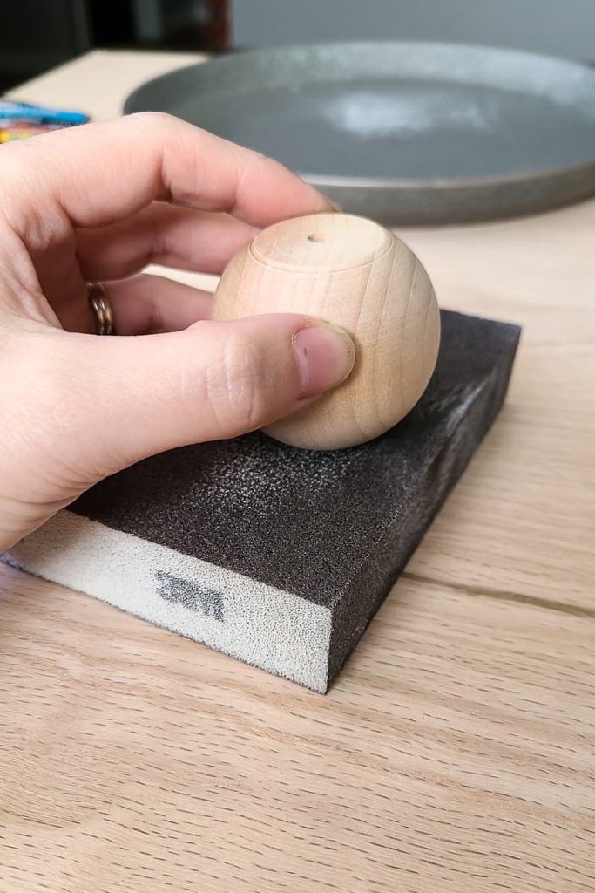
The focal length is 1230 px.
### Jaw opening for the wooden ball knob?
Approx. 0.050 m.

### Along whichever side is longest, how long is the sanding block?
Approx. 0.108 m.

### Which is the far one, the sanding block or the gold ring?
The gold ring.

